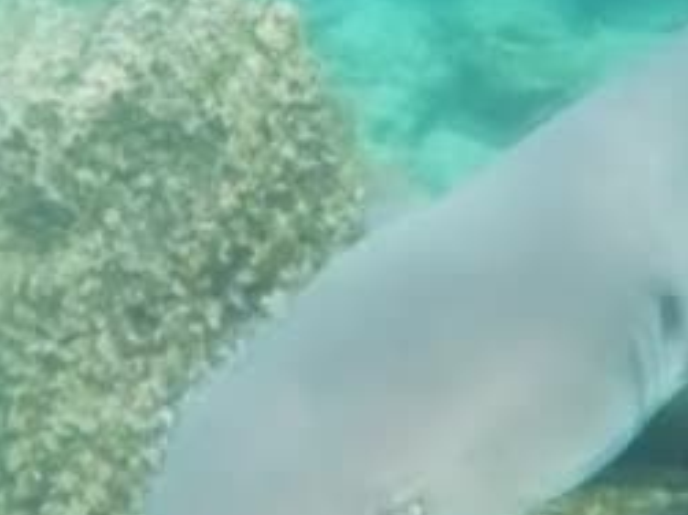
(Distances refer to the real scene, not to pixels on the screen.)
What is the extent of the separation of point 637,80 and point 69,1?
720 cm

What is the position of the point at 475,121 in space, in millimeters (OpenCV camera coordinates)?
(1145, -1184, 12565)

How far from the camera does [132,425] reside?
409 centimetres

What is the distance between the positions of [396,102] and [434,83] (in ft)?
1.83

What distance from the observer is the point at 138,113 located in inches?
193

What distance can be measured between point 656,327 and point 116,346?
2103 mm

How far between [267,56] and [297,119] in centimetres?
26

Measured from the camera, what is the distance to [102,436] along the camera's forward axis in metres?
4.10

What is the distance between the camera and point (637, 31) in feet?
47.0

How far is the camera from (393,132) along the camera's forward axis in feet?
40.4

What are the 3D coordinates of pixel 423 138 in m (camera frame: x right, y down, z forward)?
(0.68, -1.02, 12.28)

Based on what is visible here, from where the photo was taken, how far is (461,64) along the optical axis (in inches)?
520

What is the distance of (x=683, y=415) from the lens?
521 centimetres

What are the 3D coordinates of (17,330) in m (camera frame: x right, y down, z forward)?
(-1.07, 0.24, 4.73)

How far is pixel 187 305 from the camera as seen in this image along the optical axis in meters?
4.37

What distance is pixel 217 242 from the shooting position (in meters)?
4.41

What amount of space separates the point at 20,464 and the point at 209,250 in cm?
85

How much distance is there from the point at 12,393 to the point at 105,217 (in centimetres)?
67
